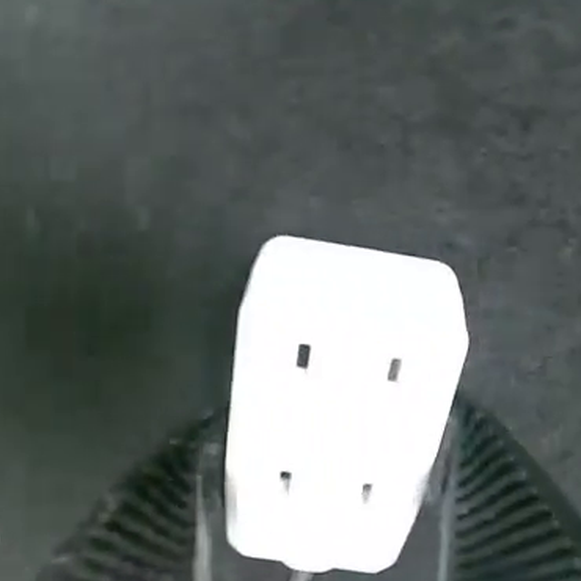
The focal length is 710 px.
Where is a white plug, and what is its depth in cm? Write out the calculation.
Pixel: (350, 350)
Endpoints: (231, 392), (443, 427)
Size in pixels = sqrt((443 - 231)^2 + (427 - 392)^2) = 215 px
True size: about 3.1 cm
Depth = focal length * true size / size in pixels = 710 * 3.1 / 215 = 10.2 cm
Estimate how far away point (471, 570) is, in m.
0.09
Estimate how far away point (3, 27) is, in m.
0.09
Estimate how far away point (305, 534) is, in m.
0.11
